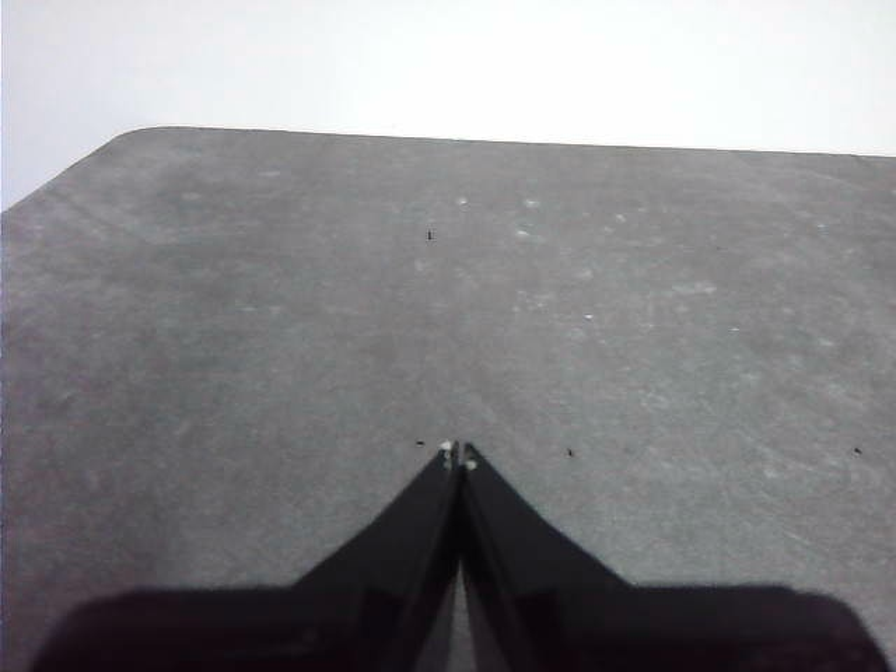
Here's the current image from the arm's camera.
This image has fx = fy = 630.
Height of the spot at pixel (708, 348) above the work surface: 0.0 cm
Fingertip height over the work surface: 11.8 cm
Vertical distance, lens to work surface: 21.4 cm
